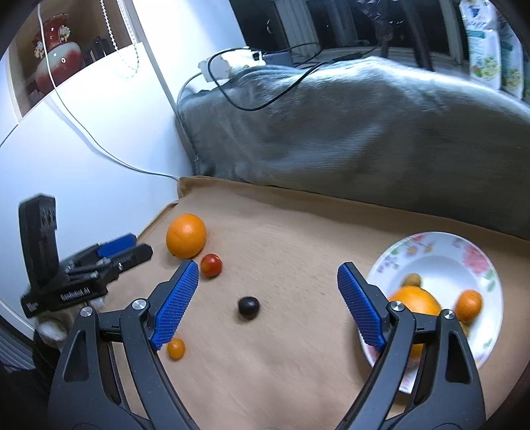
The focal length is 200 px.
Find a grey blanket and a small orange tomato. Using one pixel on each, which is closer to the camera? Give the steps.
Grey blanket: at (374, 130), depth ≈ 18.6 cm
Small orange tomato: at (210, 263), depth ≈ 26.9 cm
Depths: 18.6 < 26.9
Closer: grey blanket
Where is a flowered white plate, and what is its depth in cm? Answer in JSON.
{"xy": [439, 260], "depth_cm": 16.9}
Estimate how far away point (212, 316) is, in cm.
23.0
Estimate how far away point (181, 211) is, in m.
0.422
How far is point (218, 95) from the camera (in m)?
0.302
